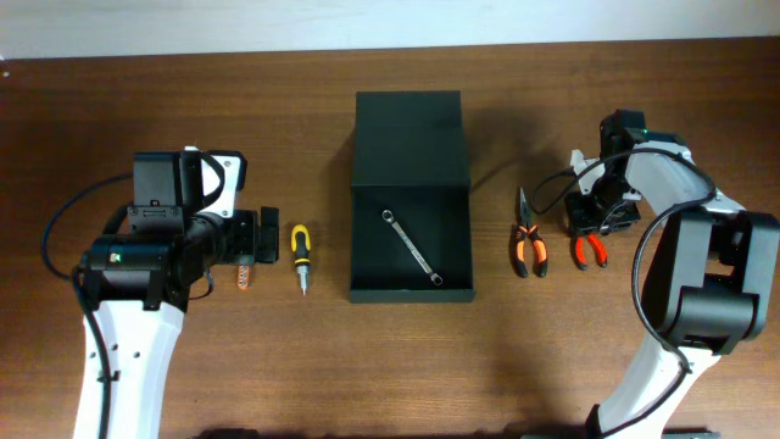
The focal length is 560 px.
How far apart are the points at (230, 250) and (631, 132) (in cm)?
51.4
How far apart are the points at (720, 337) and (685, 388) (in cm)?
9.0
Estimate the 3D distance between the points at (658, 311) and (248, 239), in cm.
43.4
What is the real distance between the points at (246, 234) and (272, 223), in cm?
3.6
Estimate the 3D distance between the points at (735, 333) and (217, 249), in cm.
51.3
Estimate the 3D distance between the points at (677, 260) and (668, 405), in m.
0.194
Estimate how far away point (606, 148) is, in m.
0.742
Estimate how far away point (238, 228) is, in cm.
63.0
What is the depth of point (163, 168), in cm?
50.2
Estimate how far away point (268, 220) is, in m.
0.654
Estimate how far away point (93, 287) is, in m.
0.445
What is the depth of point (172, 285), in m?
0.461
